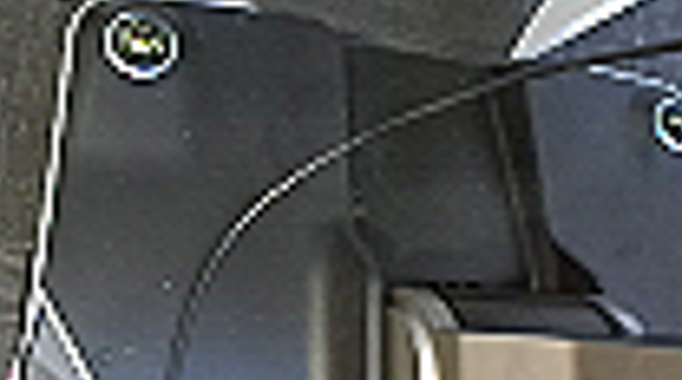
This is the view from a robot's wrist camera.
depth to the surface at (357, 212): 50 centimeters
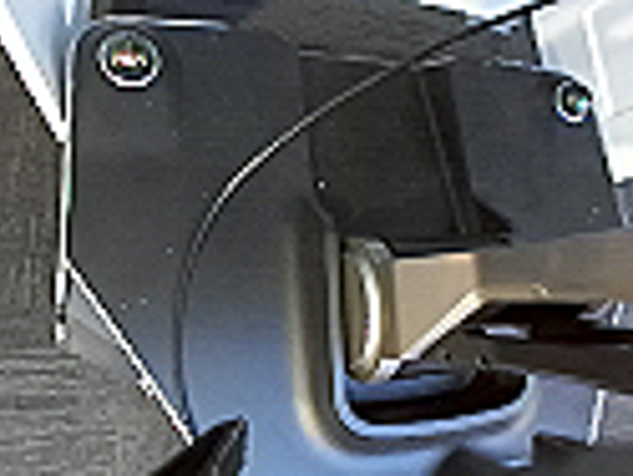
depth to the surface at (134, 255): 38 centimeters
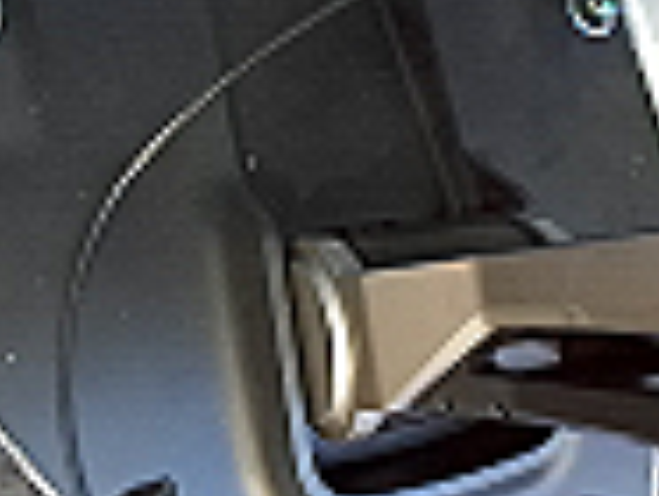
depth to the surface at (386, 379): 33 centimeters
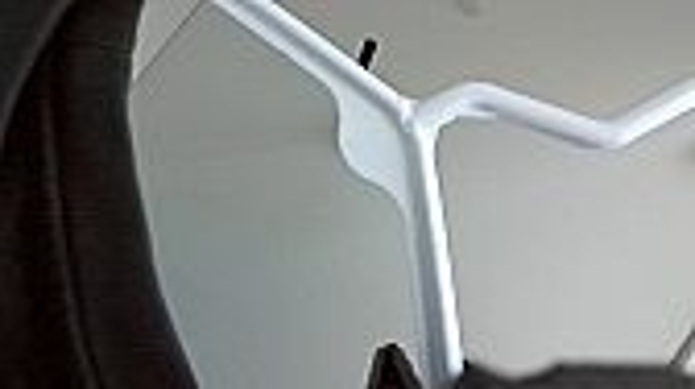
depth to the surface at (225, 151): 29 centimeters
